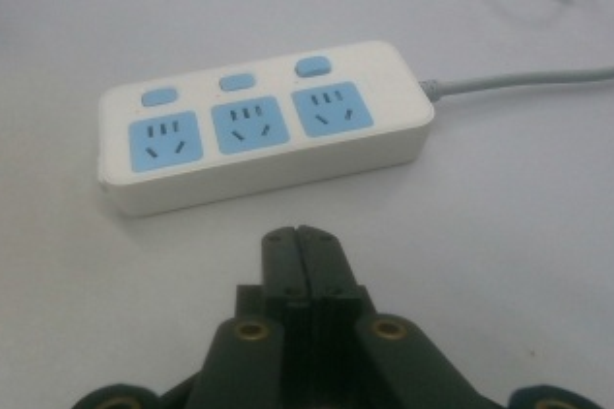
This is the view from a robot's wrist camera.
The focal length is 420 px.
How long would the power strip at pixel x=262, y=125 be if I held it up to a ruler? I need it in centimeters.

16.5 cm

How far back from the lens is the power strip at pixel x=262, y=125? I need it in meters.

0.207 m

